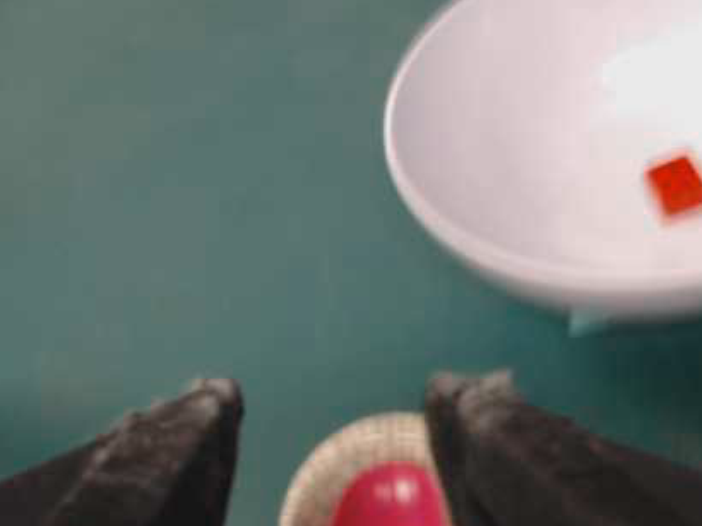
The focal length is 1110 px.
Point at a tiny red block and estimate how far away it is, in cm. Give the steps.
Pixel: (677, 184)
Edge pixels: (667, 162), (690, 210)
Apparent size = sqrt((690 - 667)**2 + (210 - 162)**2) = 53 px
Physical size ~ 1.7 cm
Distance = focal length * physical size / apparent size = 1110 * 1.7 / 53 = 35.6 cm
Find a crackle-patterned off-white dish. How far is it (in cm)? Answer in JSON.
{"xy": [384, 437], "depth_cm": 31.7}
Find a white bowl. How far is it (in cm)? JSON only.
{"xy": [601, 59], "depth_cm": 37.6}
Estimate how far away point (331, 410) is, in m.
0.363
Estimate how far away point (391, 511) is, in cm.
30.2
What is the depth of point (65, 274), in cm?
44.3
